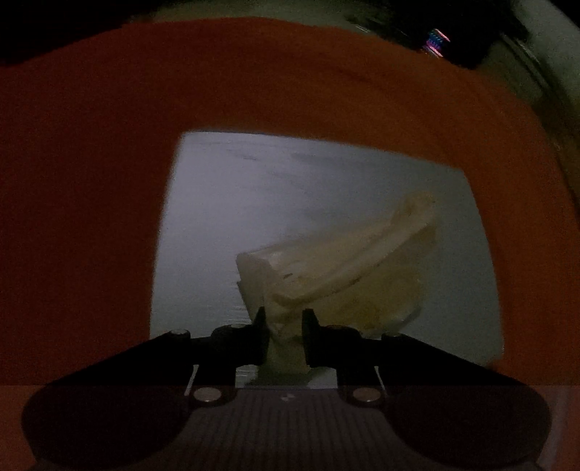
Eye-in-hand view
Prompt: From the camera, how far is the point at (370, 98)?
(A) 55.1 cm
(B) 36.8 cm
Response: B

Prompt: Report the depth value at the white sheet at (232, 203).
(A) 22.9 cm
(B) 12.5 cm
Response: A

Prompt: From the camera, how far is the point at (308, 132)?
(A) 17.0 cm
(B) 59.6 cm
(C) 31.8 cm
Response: C

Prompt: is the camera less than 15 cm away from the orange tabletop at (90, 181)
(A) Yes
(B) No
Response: B

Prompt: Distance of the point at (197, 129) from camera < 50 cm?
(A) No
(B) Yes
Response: B

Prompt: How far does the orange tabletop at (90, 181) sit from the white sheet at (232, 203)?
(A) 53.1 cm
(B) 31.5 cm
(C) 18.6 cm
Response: C

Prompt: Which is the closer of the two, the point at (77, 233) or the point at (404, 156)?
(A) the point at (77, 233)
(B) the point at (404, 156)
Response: A

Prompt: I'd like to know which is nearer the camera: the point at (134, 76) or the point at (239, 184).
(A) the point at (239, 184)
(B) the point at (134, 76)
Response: A

